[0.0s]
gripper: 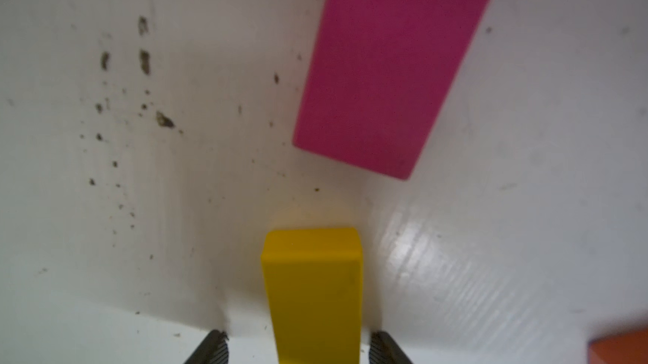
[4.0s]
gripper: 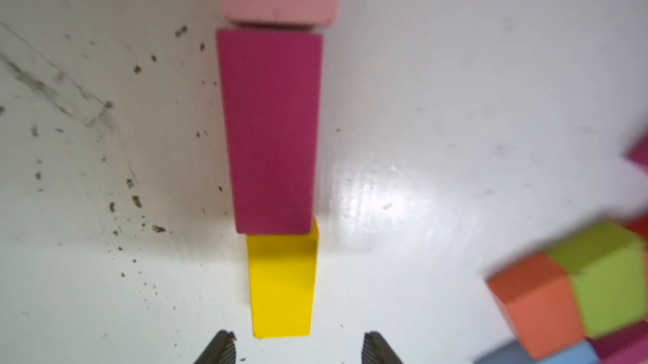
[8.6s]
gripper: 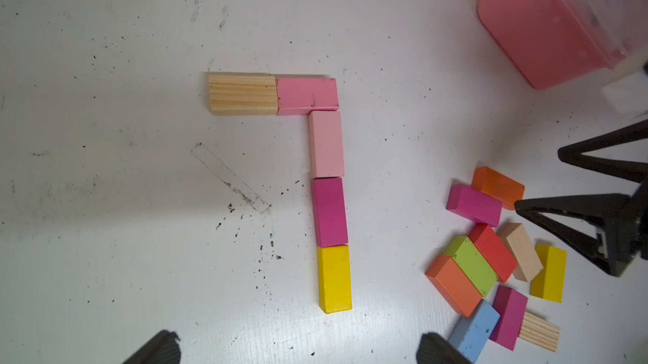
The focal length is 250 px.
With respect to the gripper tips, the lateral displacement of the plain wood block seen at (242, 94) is 51 mm left.
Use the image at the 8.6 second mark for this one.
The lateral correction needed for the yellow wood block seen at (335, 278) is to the right.
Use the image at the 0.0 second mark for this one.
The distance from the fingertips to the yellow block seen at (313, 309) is 30 mm.
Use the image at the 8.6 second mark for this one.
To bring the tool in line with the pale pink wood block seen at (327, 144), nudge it right.
